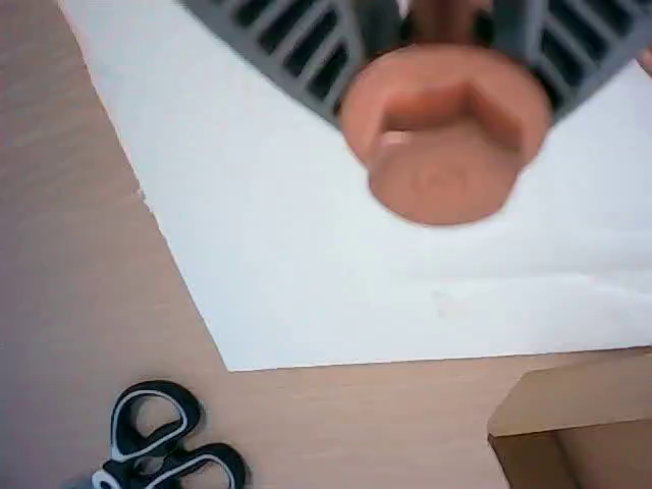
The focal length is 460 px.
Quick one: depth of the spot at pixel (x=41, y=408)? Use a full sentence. The spot at pixel (x=41, y=408) has a depth from the camera of 27.1 cm.
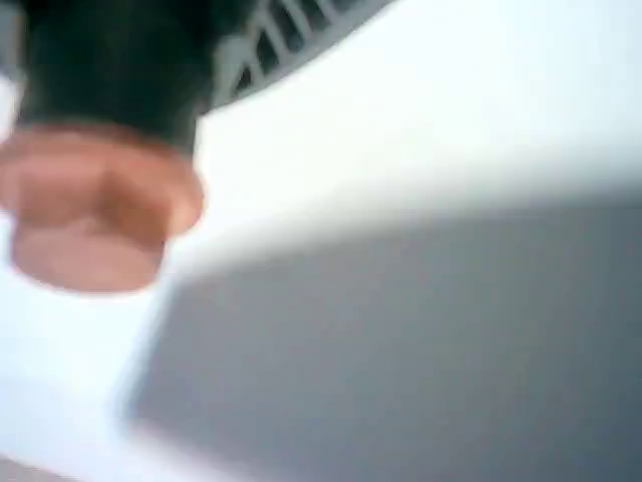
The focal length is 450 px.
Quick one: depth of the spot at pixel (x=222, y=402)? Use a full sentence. The spot at pixel (x=222, y=402) has a depth from the camera of 21.3 cm.
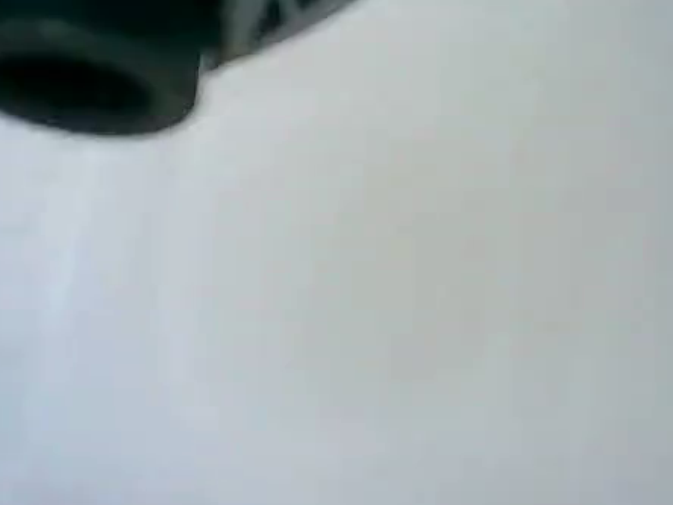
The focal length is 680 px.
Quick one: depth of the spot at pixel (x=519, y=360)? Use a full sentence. The spot at pixel (x=519, y=360) has a depth from the camera of 23.4 cm.
